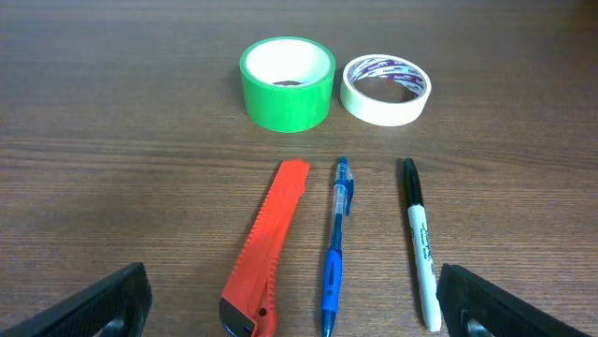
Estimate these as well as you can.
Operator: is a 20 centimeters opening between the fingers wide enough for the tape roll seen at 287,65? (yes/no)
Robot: Yes.
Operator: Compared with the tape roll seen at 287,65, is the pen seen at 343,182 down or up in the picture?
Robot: Down.
